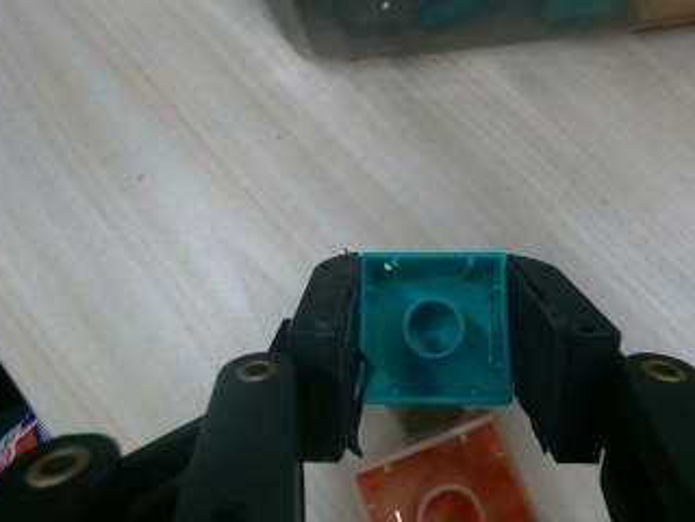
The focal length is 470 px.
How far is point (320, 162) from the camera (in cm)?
13.4
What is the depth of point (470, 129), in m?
0.13
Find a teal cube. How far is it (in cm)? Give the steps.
Position in the image: (433, 296)
Edge pixels: (435, 253), (435, 403)
Apparent span = 403 - 253 = 150 px
Real span ≈ 2.8 cm
Depth = focal length * real span / apparent span = 470 * 2.8 / 150 = 8.8 cm
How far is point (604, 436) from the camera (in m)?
0.07
